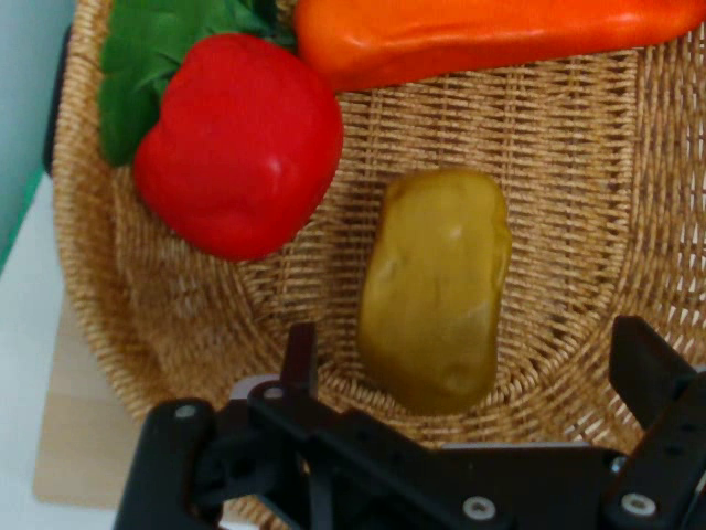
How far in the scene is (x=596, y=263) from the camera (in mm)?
287

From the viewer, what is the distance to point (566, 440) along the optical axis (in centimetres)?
25.9

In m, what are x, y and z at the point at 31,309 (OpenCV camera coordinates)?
(-0.138, 0.020, 0.288)

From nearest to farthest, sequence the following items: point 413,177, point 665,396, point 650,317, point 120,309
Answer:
point 665,396 → point 120,309 → point 413,177 → point 650,317

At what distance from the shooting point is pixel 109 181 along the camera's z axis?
9.51 inches

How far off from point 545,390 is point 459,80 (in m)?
0.140

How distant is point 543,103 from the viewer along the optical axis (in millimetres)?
298

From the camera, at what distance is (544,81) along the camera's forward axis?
300 millimetres

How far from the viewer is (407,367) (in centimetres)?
23.4

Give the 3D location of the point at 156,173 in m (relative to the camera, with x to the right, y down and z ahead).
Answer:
(-0.068, -0.031, 0.232)

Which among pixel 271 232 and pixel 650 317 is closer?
pixel 271 232

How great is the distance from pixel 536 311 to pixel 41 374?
21.0cm

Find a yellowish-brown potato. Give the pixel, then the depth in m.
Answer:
(438, 288), 0.234 m

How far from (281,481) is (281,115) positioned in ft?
0.445

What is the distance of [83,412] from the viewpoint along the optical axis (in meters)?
0.280

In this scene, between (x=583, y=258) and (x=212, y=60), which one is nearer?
(x=212, y=60)

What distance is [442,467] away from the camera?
103 mm

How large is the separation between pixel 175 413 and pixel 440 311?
0.122m
